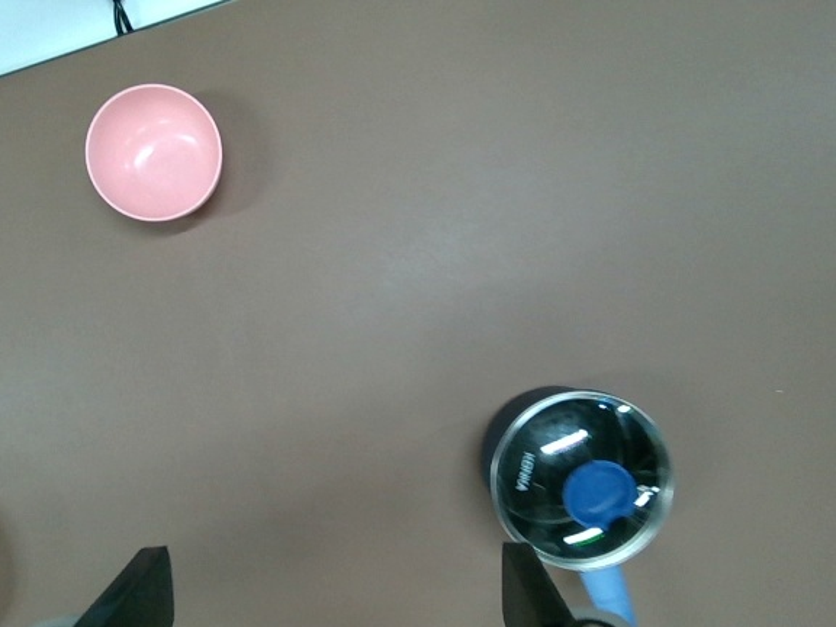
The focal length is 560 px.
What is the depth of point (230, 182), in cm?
60.9
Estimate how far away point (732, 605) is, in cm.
62.5
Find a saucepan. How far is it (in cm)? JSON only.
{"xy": [582, 476], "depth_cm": 51.2}
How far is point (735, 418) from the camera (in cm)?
61.4
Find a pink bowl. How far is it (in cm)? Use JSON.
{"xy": [151, 151], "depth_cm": 59.9}
